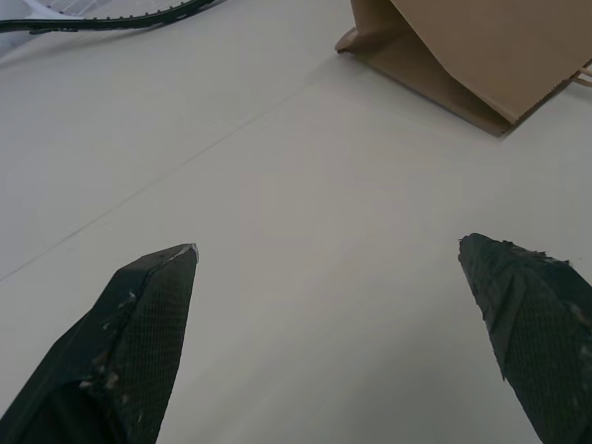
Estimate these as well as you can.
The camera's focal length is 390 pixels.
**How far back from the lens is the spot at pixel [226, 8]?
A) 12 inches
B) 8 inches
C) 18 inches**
C) 18 inches

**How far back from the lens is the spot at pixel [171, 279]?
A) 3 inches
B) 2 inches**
A) 3 inches

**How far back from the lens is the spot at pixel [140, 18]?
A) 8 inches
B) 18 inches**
B) 18 inches

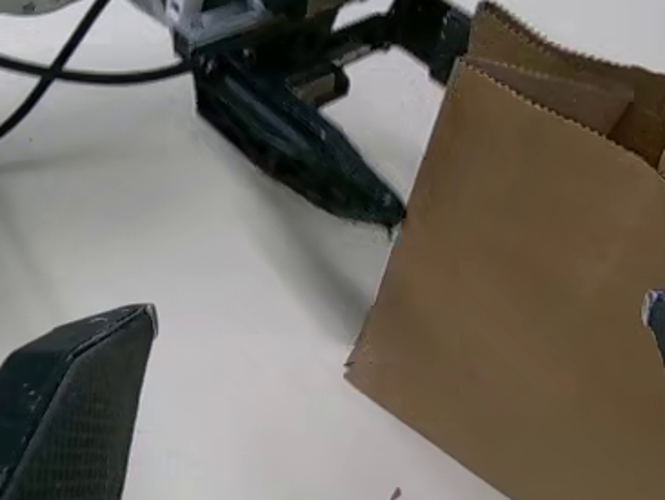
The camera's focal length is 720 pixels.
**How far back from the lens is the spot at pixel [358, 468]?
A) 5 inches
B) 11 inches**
B) 11 inches

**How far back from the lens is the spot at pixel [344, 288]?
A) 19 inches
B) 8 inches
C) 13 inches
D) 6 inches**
C) 13 inches

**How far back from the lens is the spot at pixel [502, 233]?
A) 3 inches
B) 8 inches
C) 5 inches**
B) 8 inches

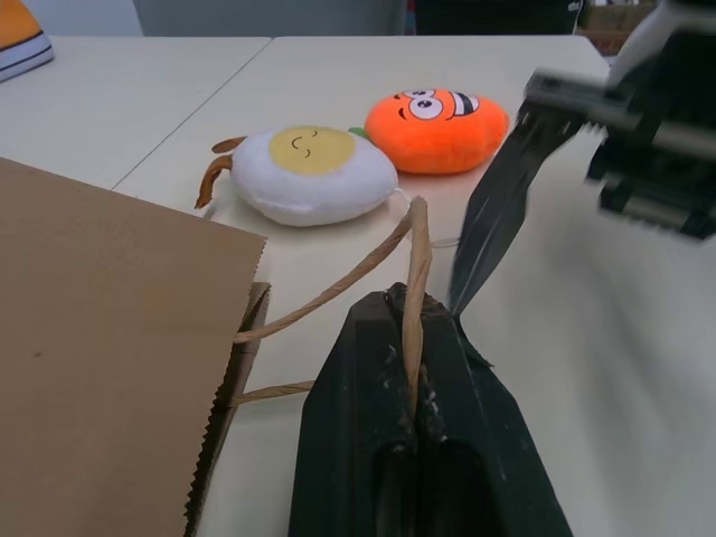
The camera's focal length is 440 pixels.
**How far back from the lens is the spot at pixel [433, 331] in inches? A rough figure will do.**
3 inches

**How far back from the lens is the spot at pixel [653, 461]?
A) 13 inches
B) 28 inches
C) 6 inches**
C) 6 inches

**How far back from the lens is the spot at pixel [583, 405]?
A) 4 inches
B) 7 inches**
B) 7 inches

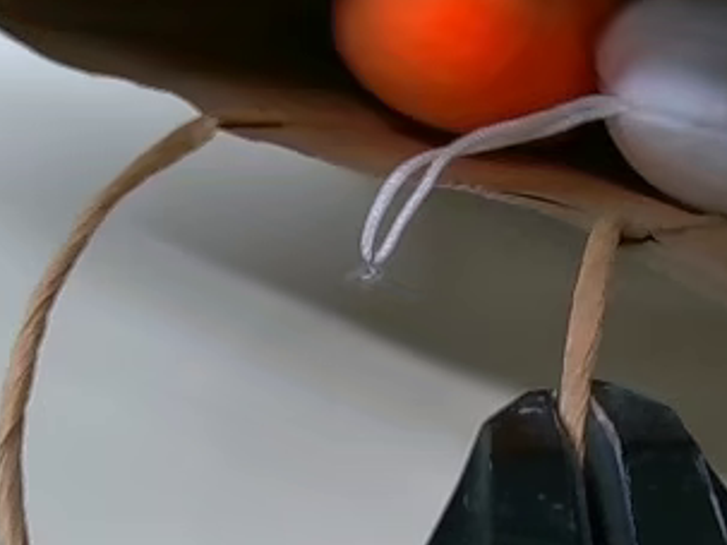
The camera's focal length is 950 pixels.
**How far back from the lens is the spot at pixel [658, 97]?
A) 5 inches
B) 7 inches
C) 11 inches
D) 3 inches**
B) 7 inches

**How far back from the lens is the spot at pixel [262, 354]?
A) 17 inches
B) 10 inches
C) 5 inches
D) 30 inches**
B) 10 inches

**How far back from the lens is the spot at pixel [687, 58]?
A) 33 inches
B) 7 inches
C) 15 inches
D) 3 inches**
B) 7 inches

